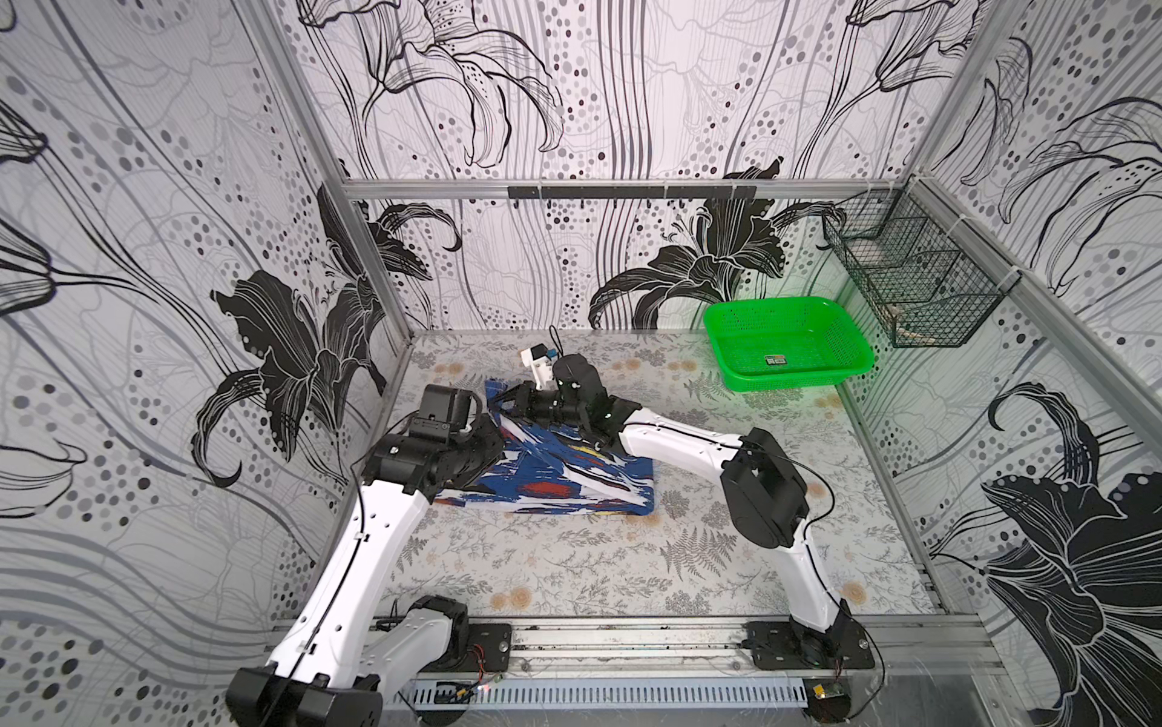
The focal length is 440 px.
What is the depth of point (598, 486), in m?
0.870
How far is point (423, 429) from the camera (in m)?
0.553
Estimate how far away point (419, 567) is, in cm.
84.8
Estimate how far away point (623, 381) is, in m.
1.123
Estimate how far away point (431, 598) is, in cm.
68.7
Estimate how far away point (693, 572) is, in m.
0.835
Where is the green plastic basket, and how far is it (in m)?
(754, 346), 1.194 m
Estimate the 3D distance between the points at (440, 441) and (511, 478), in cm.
42.0
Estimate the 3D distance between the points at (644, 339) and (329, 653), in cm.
97.5
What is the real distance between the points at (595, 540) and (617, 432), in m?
0.323
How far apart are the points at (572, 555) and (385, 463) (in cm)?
48.2
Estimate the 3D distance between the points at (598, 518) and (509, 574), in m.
0.200
